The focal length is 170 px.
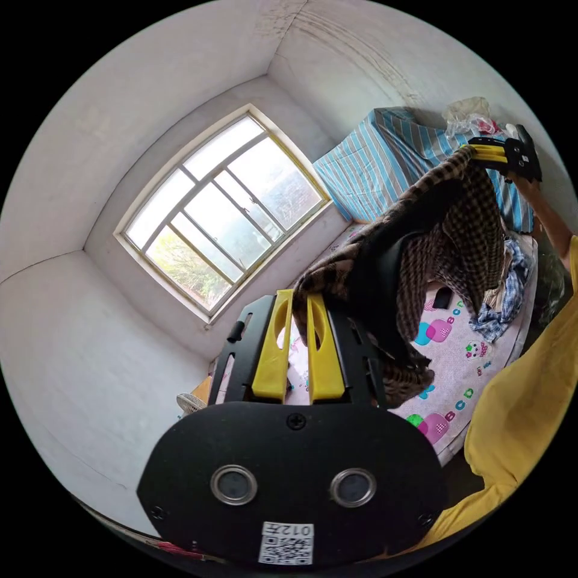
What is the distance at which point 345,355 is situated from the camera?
7.5cm

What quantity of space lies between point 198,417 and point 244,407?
0.058 feet

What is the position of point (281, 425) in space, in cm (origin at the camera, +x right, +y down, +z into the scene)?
(-0.3, 4.3, 4.5)

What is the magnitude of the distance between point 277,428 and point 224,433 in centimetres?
1.8

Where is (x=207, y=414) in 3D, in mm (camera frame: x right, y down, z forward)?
(-30, 42, 46)

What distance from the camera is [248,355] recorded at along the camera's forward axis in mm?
75

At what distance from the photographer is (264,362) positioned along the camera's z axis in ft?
0.241

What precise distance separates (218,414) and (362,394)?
56mm

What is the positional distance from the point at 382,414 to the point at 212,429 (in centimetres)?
5.9

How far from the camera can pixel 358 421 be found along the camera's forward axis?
0.149 ft

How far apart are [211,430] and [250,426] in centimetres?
1.4

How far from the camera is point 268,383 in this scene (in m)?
0.065

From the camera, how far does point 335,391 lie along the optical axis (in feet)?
0.203

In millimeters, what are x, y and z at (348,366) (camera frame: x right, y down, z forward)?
(26, 33, 70)

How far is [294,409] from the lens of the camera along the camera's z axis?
0.050 metres

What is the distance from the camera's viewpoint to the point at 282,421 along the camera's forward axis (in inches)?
1.83

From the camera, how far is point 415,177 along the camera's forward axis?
91.5 centimetres
